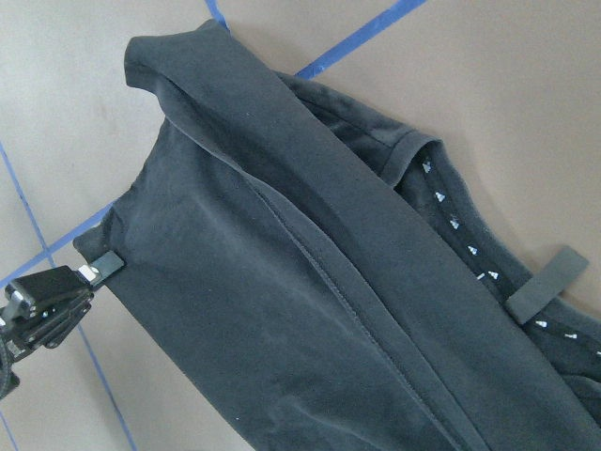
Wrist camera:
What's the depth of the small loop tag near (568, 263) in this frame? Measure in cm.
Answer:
25.3
